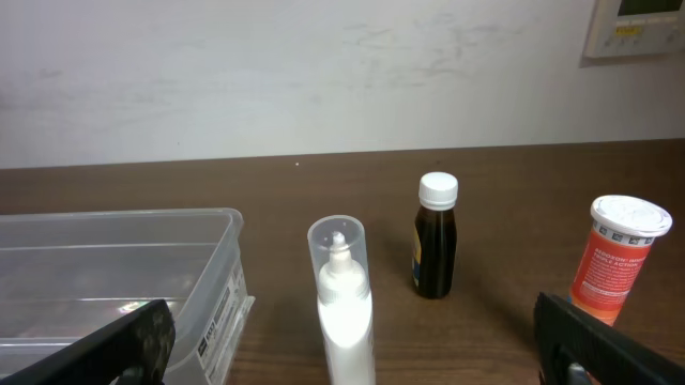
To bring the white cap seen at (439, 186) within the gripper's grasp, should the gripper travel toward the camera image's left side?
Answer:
no
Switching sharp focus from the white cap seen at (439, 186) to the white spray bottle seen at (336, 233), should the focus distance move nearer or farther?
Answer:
nearer
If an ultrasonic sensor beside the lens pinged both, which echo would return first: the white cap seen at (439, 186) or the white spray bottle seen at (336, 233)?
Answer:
the white spray bottle
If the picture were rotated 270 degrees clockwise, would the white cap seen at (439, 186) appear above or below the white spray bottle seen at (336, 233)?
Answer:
above
